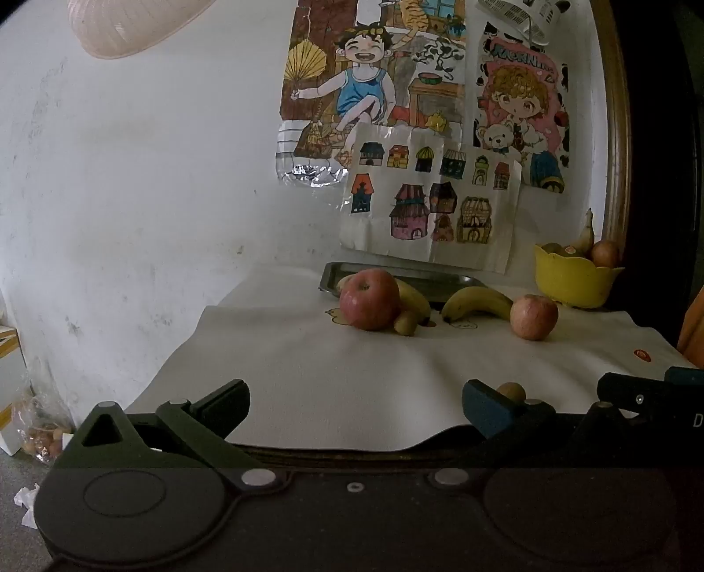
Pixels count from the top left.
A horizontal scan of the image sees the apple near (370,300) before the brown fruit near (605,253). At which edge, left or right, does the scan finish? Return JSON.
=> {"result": "right"}
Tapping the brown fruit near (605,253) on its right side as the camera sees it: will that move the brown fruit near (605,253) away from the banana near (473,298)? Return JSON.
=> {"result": "no"}
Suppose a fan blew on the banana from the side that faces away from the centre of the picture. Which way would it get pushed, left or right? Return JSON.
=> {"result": "left"}
